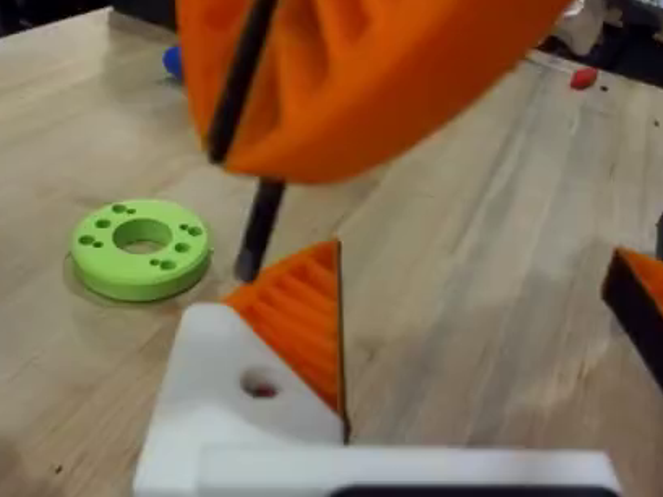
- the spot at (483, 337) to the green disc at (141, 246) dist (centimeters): 24.5
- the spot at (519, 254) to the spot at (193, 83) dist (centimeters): 42.8
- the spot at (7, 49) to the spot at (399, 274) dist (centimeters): 49.5
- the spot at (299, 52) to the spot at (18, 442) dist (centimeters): 29.1
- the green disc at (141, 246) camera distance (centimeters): 41.4
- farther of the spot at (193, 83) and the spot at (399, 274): spot at (399, 274)
